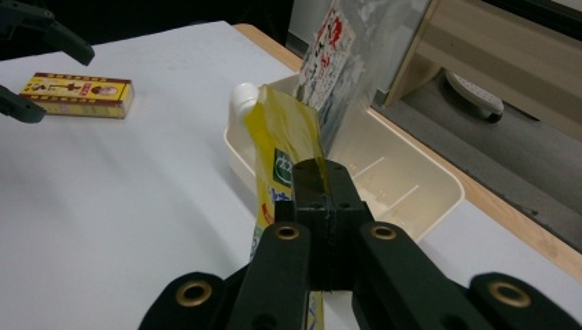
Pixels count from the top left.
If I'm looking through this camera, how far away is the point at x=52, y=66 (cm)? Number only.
44.5
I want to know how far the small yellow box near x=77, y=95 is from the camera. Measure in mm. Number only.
383
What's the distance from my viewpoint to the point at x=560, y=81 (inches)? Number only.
41.1
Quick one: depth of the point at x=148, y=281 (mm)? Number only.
270
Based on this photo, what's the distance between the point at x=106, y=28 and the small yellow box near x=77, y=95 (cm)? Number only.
117.9
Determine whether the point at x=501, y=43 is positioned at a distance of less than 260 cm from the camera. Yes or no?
yes
